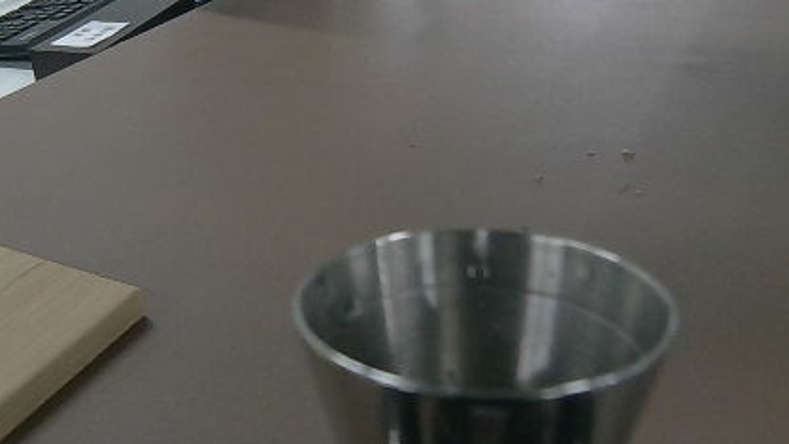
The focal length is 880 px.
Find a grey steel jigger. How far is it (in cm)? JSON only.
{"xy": [484, 363], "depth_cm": 12.6}
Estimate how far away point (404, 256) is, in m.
0.126
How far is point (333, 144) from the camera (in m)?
0.612
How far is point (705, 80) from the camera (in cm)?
69.4
